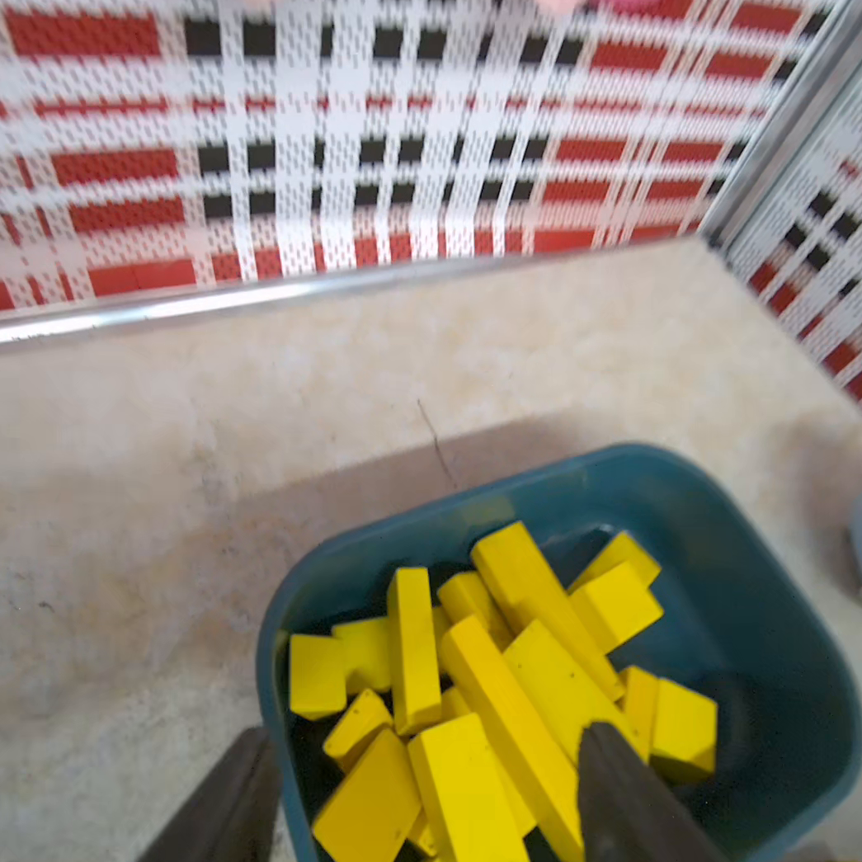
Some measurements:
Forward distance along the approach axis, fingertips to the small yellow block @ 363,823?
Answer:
About 6 cm.
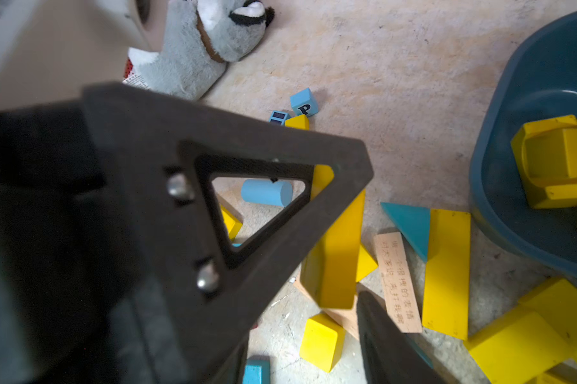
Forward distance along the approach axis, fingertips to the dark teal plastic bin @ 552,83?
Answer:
About 14 cm.
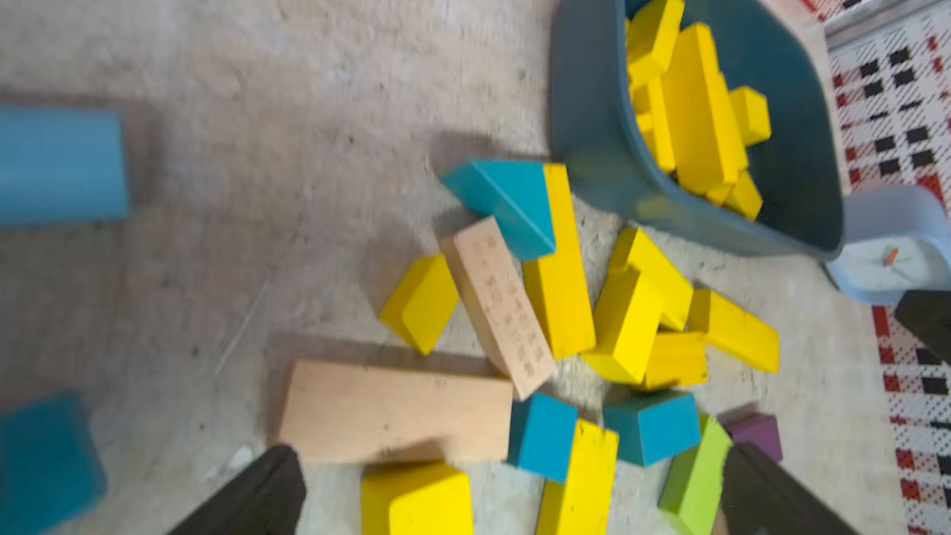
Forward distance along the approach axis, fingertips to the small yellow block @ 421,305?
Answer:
About 7 cm.
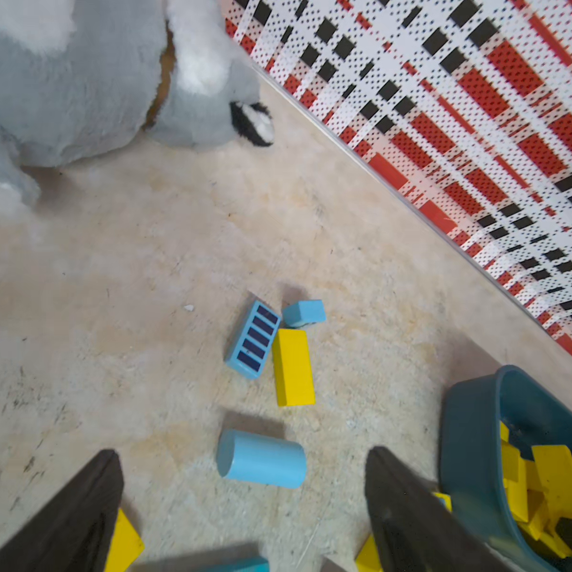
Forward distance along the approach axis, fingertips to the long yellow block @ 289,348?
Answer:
About 16 cm.
